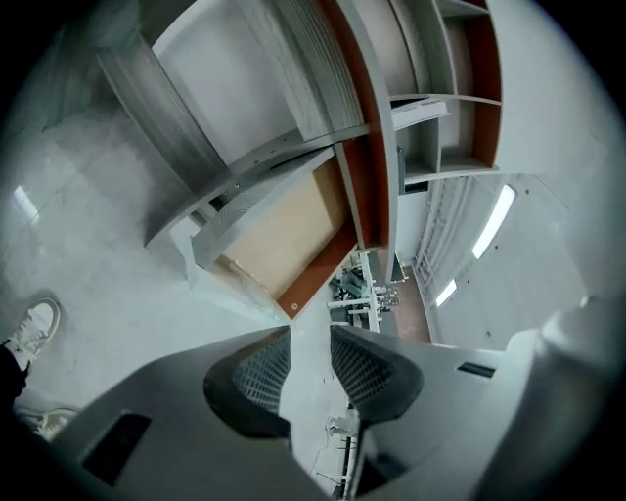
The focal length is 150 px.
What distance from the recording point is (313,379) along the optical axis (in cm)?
144.3

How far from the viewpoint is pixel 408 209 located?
3.498 meters

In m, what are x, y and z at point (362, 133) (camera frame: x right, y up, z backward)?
(0.057, 0.134, -0.134)

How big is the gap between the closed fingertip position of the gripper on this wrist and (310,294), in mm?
155

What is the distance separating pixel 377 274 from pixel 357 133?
8.214ft

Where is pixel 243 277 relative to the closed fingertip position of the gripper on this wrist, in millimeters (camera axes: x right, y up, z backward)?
(-105, 19, -87)

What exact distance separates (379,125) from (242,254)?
218 mm

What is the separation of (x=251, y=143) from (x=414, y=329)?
536.1cm

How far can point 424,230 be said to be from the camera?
153.71 inches

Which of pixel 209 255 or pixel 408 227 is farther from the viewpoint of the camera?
pixel 408 227

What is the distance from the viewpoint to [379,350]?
6.2 cm

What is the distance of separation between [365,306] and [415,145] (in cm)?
257.5

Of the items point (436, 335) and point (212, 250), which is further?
point (436, 335)

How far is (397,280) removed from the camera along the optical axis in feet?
7.239

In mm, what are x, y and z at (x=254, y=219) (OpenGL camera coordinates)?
(-52, 31, -131)

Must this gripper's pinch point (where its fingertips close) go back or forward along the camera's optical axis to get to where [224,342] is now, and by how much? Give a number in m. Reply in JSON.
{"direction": "back", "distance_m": 0.037}

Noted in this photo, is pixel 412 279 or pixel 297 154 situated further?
pixel 412 279

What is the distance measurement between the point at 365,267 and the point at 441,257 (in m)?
2.548

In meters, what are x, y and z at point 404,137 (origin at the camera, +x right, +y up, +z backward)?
(0.336, 0.418, -0.400)

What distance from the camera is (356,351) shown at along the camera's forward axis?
7.3cm

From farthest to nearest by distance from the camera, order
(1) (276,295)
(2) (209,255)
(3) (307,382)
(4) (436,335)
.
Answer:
1. (4) (436,335)
2. (3) (307,382)
3. (1) (276,295)
4. (2) (209,255)

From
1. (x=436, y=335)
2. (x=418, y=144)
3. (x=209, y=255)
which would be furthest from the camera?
(x=436, y=335)

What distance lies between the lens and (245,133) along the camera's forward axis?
1.218 ft

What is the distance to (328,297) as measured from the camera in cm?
261.1

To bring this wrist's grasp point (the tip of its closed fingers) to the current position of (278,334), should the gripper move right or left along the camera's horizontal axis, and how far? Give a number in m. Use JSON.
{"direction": "left", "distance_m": 0.031}

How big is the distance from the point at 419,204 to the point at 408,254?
208.8 cm

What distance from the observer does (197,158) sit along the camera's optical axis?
33.4cm
